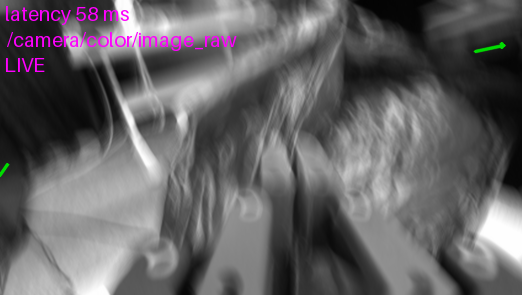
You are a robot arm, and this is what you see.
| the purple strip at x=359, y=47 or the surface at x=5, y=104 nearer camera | purple strip at x=359, y=47 |
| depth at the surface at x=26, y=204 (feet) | 4.6 |
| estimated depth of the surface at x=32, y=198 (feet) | 4.7 |
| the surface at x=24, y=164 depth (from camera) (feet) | 5.1 |
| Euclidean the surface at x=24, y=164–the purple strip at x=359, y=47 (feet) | 6.6 |
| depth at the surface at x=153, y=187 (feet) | 4.8 |
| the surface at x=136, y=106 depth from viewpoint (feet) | 5.4 |
